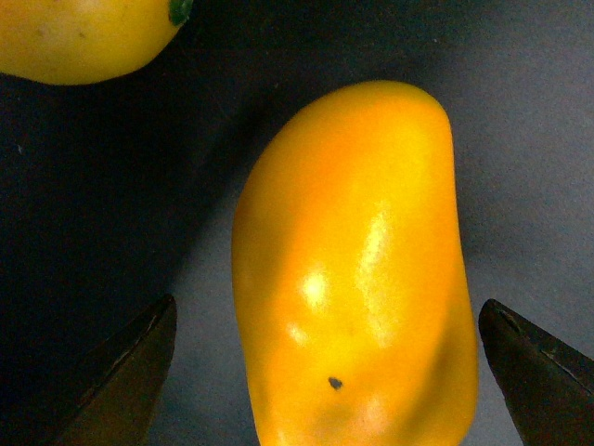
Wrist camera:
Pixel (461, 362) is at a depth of 8.7 cm.
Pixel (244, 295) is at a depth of 8.8 cm.
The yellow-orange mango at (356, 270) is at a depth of 7.4 cm.
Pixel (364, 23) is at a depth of 10.8 cm.
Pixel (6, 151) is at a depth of 14.7 cm.
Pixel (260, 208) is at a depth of 8.2 cm.
